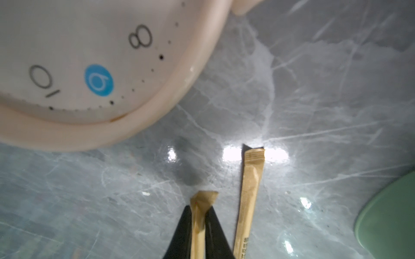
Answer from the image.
What's the depth of the spot at pixel column 153, row 203 in this frame?
0.117 metres

What depth would a depth sensor at the camera report for the pinkish round clock @ column 89, row 67?
0.052 metres

Tell me if the spot at pixel column 222, row 207 is nearer to the camera than 0.06 metres.
No

camera to the spot at pixel column 220, row 55 distance pls
0.072 metres

If you measured from the camera, how much farther would the spot at pixel column 370, row 251 be than the spot at pixel column 247, row 93?
0.041 metres

